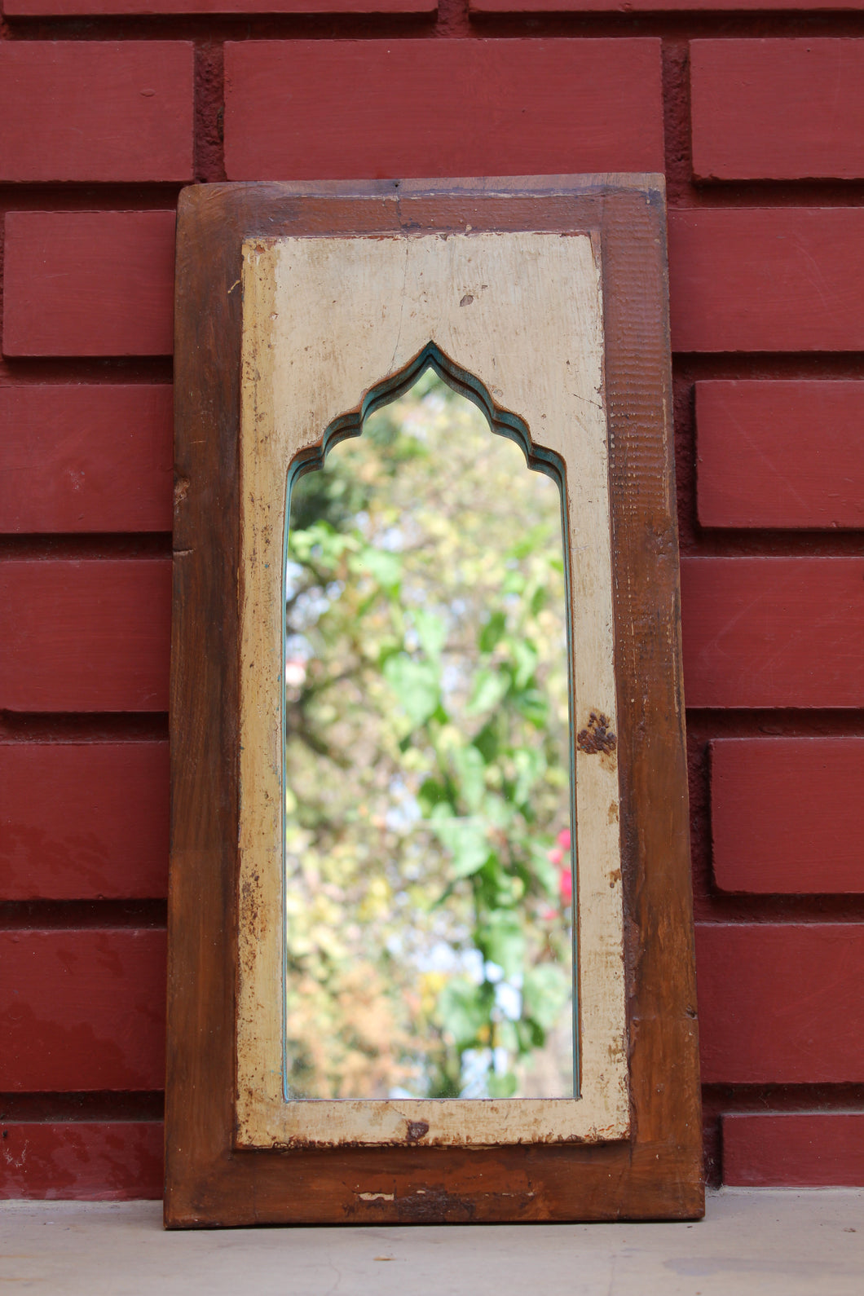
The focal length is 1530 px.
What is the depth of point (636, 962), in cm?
73.2
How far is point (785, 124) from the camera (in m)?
0.823
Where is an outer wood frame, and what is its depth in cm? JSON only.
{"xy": [639, 751], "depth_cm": 74.7}
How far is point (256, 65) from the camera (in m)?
0.819
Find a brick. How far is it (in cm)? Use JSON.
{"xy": [439, 108], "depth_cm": 81.7}
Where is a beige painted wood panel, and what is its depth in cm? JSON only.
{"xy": [288, 414], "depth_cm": 76.5}
